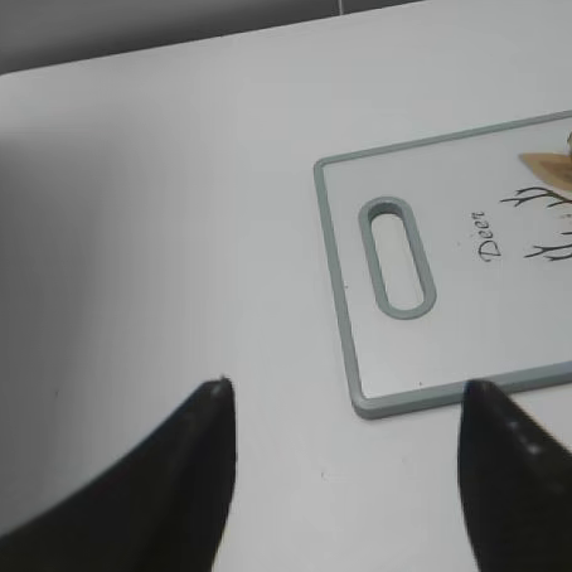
The depth at the board at 483,345 is 369 mm.
To reach the board at 483,345, the hand has to go right.
